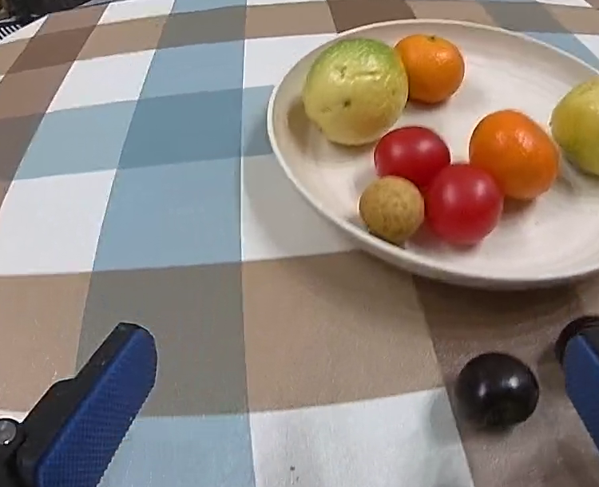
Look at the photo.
Operator: Would you say the cream plate located at x=597, y=236 sits under 100 millimeters away from the camera?
a) Yes b) No
Robot: b
Operator: Tell me whether pixel x=23, y=453 is closer to the camera than the checked tablecloth located at x=182, y=292.
a) Yes b) No
Robot: a
Operator: How much more distant than pixel x=319, y=246 is pixel x=120, y=9?
a) 284 millimeters b) 179 millimeters
Robot: b
Operator: Let me check the distance from pixel x=500, y=378 to pixel x=401, y=219.
a) 130 millimeters b) 240 millimeters c) 71 millimeters d) 442 millimeters
Robot: c
Operator: what is distance of pixel x=500, y=378 to the camera
a) 266 millimeters b) 127 millimeters c) 61 millimeters
Robot: b
Operator: Measure pixel x=23, y=453 to the cream plate located at x=597, y=236, straight line.
a) 206 millimeters b) 434 millimeters c) 97 millimeters d) 918 millimeters
Robot: a
